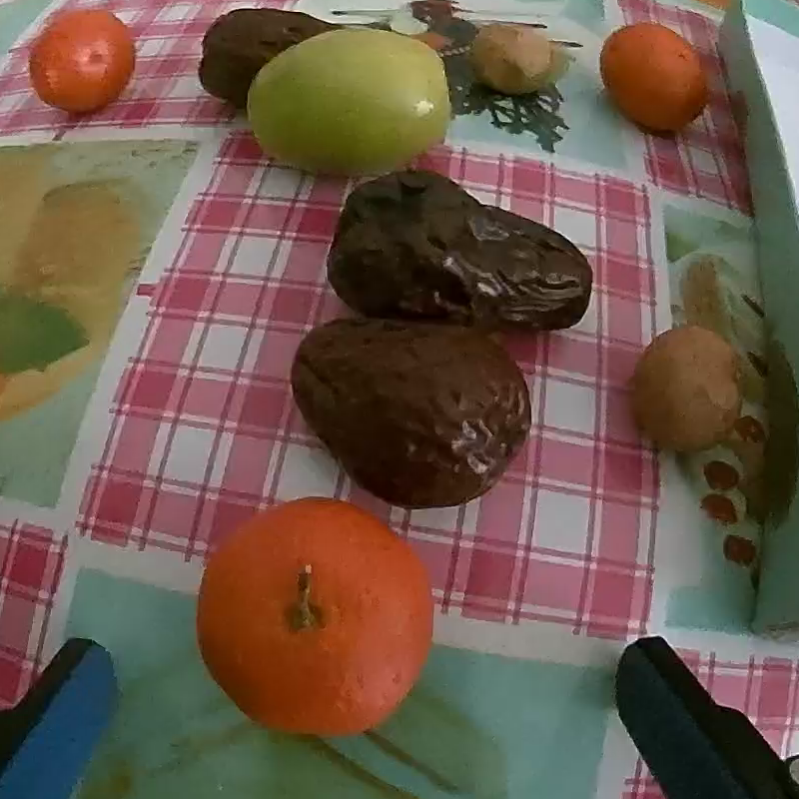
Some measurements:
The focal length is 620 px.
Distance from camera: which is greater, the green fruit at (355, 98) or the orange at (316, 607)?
green fruit
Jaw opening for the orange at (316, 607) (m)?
0.036
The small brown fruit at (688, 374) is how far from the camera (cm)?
10.7
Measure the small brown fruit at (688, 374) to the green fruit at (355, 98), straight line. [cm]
9.4
